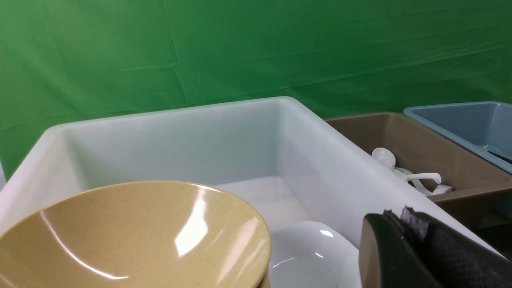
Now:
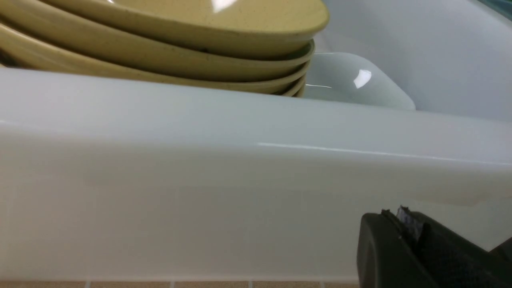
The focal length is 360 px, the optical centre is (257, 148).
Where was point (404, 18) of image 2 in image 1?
[340, 181]
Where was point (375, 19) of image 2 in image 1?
[320, 178]
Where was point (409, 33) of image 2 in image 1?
[347, 195]
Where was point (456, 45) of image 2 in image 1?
[381, 211]
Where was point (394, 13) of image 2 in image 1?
[331, 176]
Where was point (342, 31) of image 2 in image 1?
[299, 183]
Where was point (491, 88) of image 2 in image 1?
hidden
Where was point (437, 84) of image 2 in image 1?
hidden
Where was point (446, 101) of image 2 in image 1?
hidden
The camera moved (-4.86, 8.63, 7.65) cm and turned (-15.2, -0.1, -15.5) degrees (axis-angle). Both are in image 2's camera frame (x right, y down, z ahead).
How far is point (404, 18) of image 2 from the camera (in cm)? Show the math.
In image 1: (340, 181)
Lens distortion: small
With the camera's turn undone = (340, 181) rotated by (15.2, 0.1, 15.5) degrees = (342, 107)
Disparity in y = 107 - 18 = 89 px
Pixels from centre = 107 - 148 = -41 px
Depth = (focal length * move down - pixels from centre * move ahead) / disparity = (360 * 8.63 - (-41) * 7.65) / 89 = (3106.8 - (-313.65)) / 89 = 3420.45 / 89 = 38.4 cm
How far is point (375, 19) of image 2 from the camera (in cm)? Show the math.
In image 1: (320, 178)
Lens distortion: small
With the camera's turn undone = (320, 178) rotated by (15.2, 0.1, 15.5) degrees = (324, 99)
Disparity in y = 99 - 19 = 80 px
Pixels from centre = 99 - 148 = -49 px
Depth = (focal length * move down - pixels from centre * move ahead) / disparity = (360 * 8.63 - (-49) * 7.65) / 80 = (3106.8 - (-374.85)) / 80 = 3481.65 / 80 = 43.5 cm
